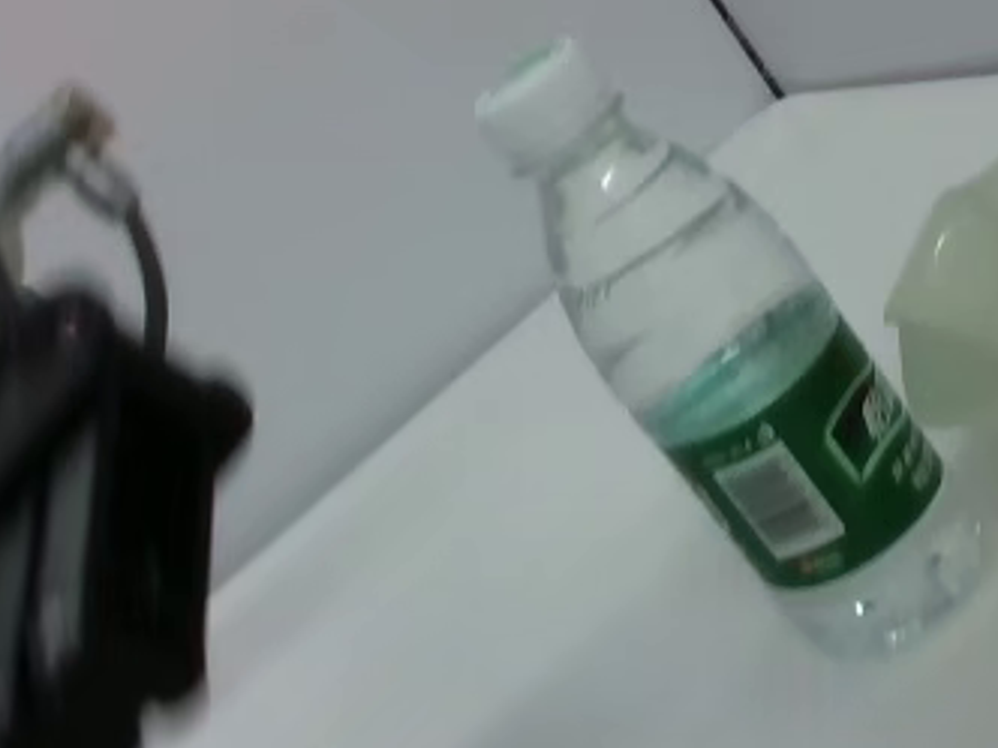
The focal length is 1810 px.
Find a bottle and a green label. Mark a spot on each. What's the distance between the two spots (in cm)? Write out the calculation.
Bottle: pixel (698, 310), depth ≈ 44.2 cm
Green label: pixel (819, 482), depth ≈ 45.6 cm
Gap in the image plane ≈ 5.2 cm
Depth gap = 45.6 − 44.2 = 1.4 cm
Total distance = √(gap in the image plane² + depth gap²) = √(5.2² + 1.4²) = 5.4 cm
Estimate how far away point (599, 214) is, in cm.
44.1
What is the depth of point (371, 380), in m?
0.895
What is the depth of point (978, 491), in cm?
52.2
